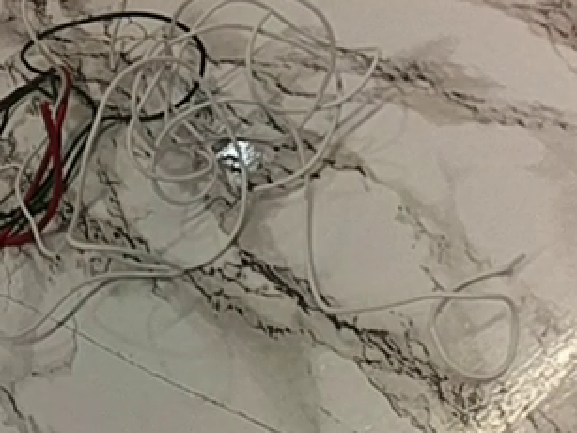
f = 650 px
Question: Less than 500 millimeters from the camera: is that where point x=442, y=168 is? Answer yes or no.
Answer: Yes.

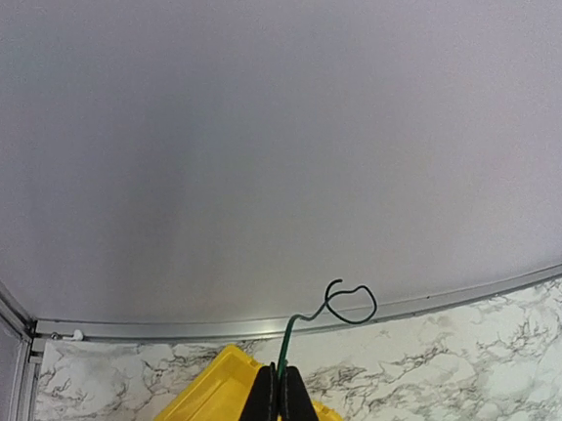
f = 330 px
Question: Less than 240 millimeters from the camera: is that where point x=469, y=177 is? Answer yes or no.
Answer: No.

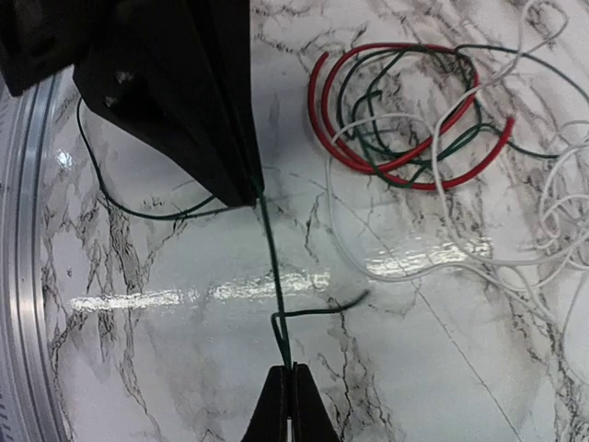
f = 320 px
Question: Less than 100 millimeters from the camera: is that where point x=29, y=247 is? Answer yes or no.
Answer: No.

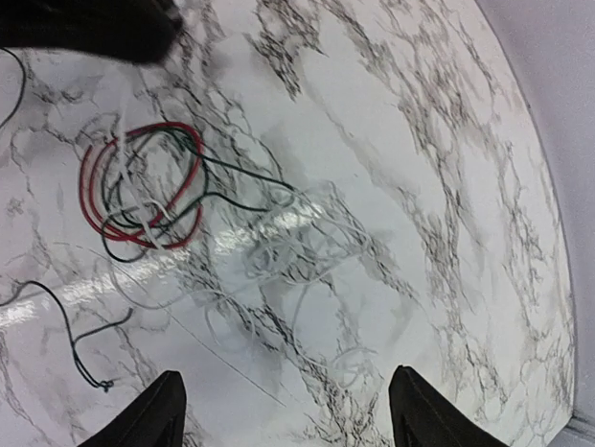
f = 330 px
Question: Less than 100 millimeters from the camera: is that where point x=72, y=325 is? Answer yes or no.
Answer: No.

